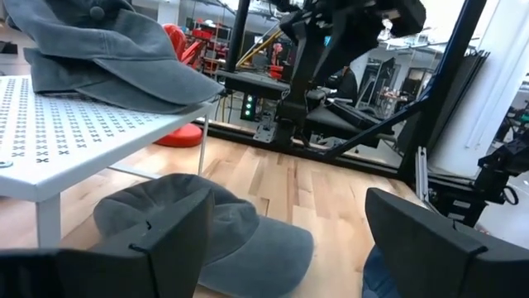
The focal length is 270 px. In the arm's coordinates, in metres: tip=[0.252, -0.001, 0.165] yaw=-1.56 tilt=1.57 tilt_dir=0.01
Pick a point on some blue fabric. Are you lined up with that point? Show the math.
Blue fabric: pixel (375, 269)
Where the gripper would land, going straight down: below the image
Error right in the image ≈ 0.155 m
Error up in the image ≈ 0.155 m
Image right, in the arm's axes = (cos(yaw), sin(yaw)) = (cos(-1.56), sin(-1.56)) = (0.011, -1.000)
Image up, in the arm's axes = (-sin(yaw), cos(yaw)) = (1.000, 0.011)
Move = error right · image right + error up · image up = 0.155 · (0.011, -1.000) + 0.155 · (1.000, 0.011) = (0.157, -0.153) m
Target = tip + move = (0.252, -0.001) + (0.157, -0.153) = (0.409, -0.154) m
Distance to move = √(0.157² + (-0.153)²) = 0.219 m
Lined up (within 0.02 m)? 0.219 ≥ 0.02, so no
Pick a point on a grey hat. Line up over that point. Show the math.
Grey hat: pixel (261, 248)
Where the gripper would land, going straight down: below the image
Error right in the image ≈ 0.016 m
Error up in the image ≈ 0.160 m
Image right, in the arm's axes = (cos(yaw), sin(yaw)) = (cos(-1.56), sin(-1.56)) = (0.011, -1.000)
Image up, in the arm's axes = (-sin(yaw), cos(yaw)) = (1.000, 0.011)
Move = error right · image right + error up · image up = 0.016 · (0.011, -1.000) + 0.160 · (1.000, 0.011) = (0.160, -0.014) m
Target = tip + move = (0.252, -0.001) + (0.160, -0.014) = (0.412, -0.015) m
Distance to move = √(0.160² + (-0.014)²) = 0.161 m
Already lined up (within 0.02 m)? 0.161 ≥ 0.02, so no
